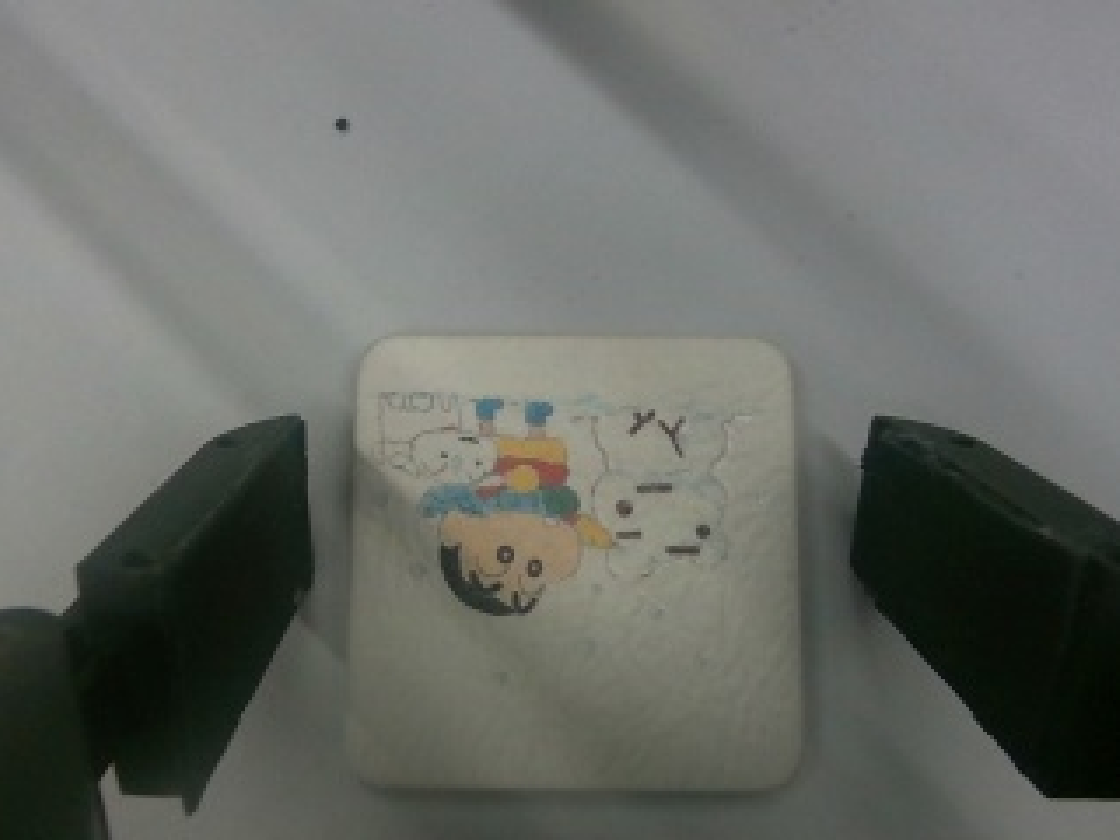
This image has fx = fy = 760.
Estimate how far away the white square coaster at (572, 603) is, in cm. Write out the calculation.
Actual size: about 5.9 cm
Edge pixels: (574, 341), (574, 789)
Size in the image = 789 - 341 = 448 px
Distance from the camera = focal length * actual size / size in the image = 760 * 5.9 / 448 = 10.0 cm
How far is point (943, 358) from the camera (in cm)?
10.5
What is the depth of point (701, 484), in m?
0.101
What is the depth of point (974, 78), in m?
0.109
